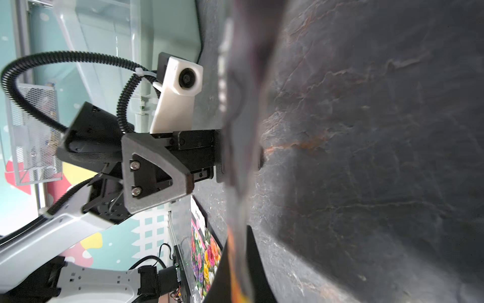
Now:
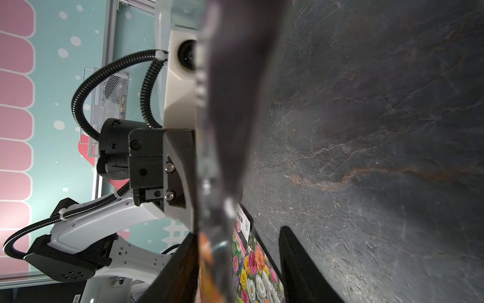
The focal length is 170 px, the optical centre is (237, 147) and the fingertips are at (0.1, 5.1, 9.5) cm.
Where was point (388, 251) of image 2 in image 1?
[289, 217]
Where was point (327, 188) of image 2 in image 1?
[250, 171]
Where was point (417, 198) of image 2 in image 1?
[300, 166]
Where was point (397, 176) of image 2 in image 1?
[288, 150]
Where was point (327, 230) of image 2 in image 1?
[254, 210]
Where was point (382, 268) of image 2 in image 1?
[287, 233]
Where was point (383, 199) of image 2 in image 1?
[282, 172]
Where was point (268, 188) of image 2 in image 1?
[213, 181]
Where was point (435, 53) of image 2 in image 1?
[299, 39]
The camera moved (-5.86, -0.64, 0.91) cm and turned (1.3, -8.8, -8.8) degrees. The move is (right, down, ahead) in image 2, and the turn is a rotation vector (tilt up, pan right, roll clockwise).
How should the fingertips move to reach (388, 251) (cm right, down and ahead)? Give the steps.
In image 1: (289, 217)
Lens distortion: small
With the camera's turn undone = (289, 217) rotated by (-1.3, 8.8, 8.8) degrees = (307, 235)
Parallax in x = 307 - 388 = -81 px
Pixels from centre = 307 - 237 = 70 px
Depth = (focal length × move right - pixels from centre × move ahead) / parallax = (170 × (-5.86) - 70 × 0.91) / (-81) = (-996.2 - 63.7) / (-81) = -1059.9 / (-81) = 13.1 cm
Right of the camera ≈ 11.6 cm
Down from the camera ≈ 7.6 cm
Offset = (right, down, depth) - fingertips = (11.6, 7.6, 13.1) - (0.1, 5.1, 9.5) = (11.5, 2.5, 3.6) cm
Between the fingers? no
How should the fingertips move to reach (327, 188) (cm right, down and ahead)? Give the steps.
In image 1: (250, 171)
Lens distortion: small
With the camera's turn undone = (250, 171) rotated by (-1.3, 8.8, 8.8) degrees = (273, 179)
Parallax in x = 273 - 327 = -54 px
Pixels from centre = 273 - 237 = 36 px
Depth = (focal length × move right - pixels from centre × move ahead) / parallax = (170 × (-5.86) - 36 × 0.91) / (-54) = (-996.2 - 32.76) / (-54) = -1028.96 / (-54) = 19.1 cm
Right of the camera ≈ 10.1 cm
Down from the camera ≈ 4.3 cm
Offset = (right, down, depth) - fingertips = (10.1, 4.3, 19.1) - (0.1, 5.1, 9.5) = (10.0, -0.8, 9.6) cm
Between the fingers? no
